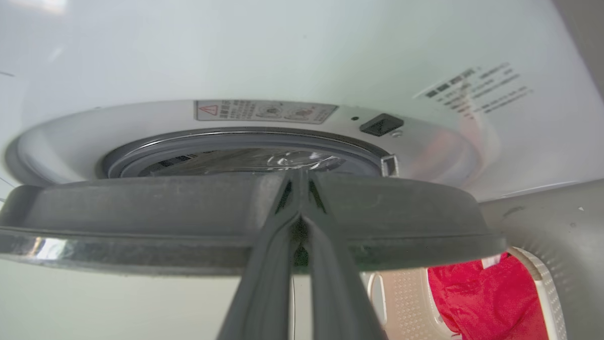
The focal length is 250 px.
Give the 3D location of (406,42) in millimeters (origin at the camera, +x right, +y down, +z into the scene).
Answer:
(41, -50, 96)

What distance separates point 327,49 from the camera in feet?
0.323

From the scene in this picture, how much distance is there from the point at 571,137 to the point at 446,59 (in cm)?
18.3

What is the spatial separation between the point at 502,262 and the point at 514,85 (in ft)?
1.558

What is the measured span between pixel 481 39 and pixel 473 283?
1.724 ft

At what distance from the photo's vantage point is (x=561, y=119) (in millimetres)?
162

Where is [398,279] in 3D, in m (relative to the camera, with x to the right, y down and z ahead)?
(0.224, 0.255, 0.589)

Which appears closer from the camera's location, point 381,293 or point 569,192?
point 569,192

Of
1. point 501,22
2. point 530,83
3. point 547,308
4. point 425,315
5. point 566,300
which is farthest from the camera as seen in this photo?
point 425,315

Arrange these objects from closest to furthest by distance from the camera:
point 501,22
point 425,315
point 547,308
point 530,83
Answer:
point 501,22 → point 530,83 → point 547,308 → point 425,315

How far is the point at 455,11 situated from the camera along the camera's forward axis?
0.082 metres

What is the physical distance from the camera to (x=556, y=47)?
99 millimetres

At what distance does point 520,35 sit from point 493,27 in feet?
0.047

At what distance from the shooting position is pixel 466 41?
0.311 ft

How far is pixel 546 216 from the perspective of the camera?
0.460 m

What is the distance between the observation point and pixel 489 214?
1.719 ft

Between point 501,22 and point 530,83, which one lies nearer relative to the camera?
point 501,22

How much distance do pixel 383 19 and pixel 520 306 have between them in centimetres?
55.8

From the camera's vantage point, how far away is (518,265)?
0.445 meters

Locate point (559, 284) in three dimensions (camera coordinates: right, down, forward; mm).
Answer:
(456, 203, 430)

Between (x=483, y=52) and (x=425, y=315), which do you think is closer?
(x=483, y=52)

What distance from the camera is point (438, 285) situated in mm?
530
